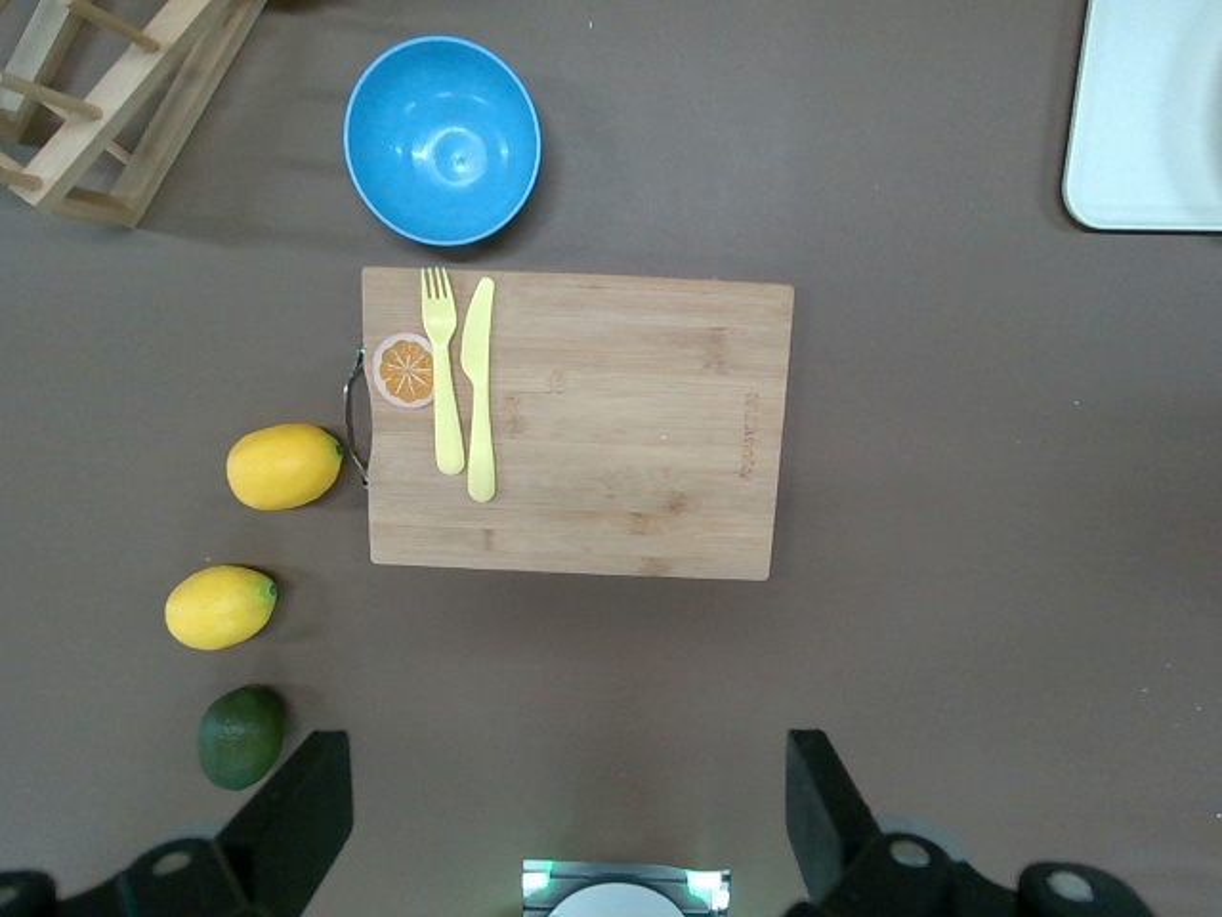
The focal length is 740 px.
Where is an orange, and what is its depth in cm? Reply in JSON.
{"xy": [405, 354], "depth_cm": 57.1}
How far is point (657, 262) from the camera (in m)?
0.570
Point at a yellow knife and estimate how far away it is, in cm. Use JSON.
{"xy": [478, 329], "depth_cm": 56.7}
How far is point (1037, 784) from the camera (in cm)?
66.6
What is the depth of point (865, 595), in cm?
62.8
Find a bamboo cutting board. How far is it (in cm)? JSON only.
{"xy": [638, 386], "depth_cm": 57.9}
